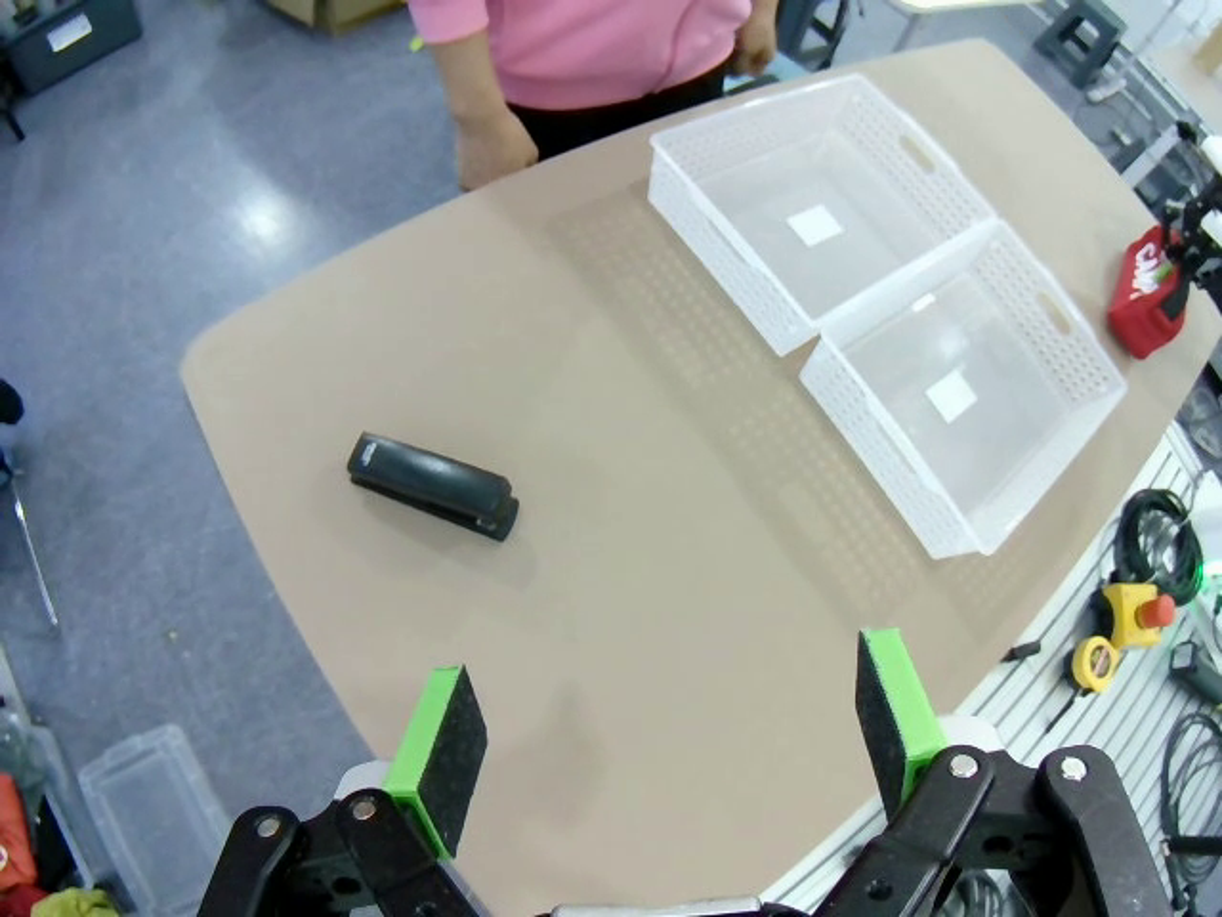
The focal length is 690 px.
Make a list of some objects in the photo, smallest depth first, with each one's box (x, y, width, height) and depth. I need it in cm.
1. black stapler: [348, 432, 171, 109]; 43.3 cm
2. clear plastic container: [802, 222, 325, 336]; 59.7 cm
3. red bag: [1107, 225, 83, 134]; 60.1 cm
4. clear plastic container: [649, 75, 344, 278]; 63.3 cm
5. yellow tape roll: [1071, 636, 48, 57]; 63.8 cm
6. black cable coil: [1113, 489, 90, 117]; 73.2 cm
7. clear plastic container: [78, 724, 153, 193]; 106.4 cm
8. black stool: [1035, 0, 92, 88]; 230.3 cm

